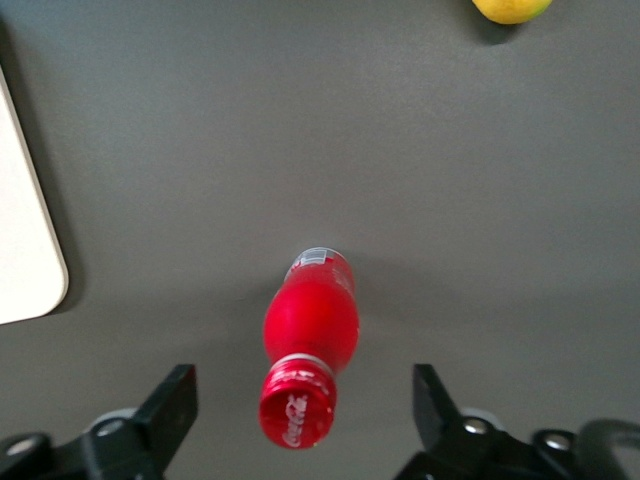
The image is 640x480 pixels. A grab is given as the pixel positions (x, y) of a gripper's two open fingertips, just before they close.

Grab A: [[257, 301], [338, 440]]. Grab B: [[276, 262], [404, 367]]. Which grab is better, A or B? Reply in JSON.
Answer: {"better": "A", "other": "slips"}

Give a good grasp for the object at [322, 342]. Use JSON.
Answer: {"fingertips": [[245, 347], [367, 363]]}

